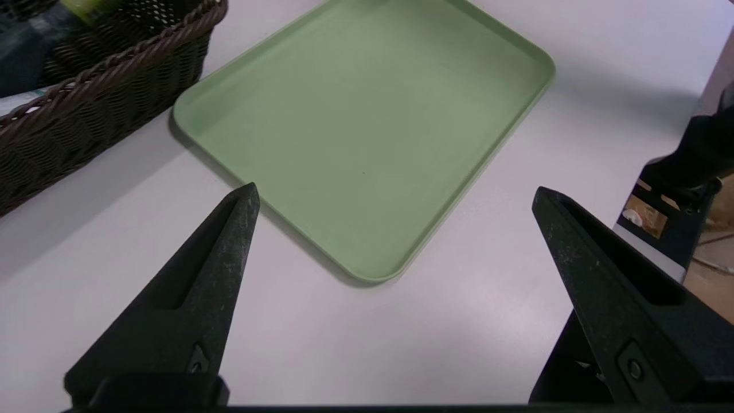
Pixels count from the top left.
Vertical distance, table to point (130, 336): 232 millimetres
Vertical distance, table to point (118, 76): 99 millimetres
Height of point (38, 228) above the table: 0 millimetres
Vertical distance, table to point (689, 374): 248 millimetres
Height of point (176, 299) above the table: 226 millimetres
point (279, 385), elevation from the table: 0 millimetres
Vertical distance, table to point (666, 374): 242 millimetres
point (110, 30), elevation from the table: 18 millimetres
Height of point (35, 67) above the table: 65 millimetres
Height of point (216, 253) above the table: 220 millimetres
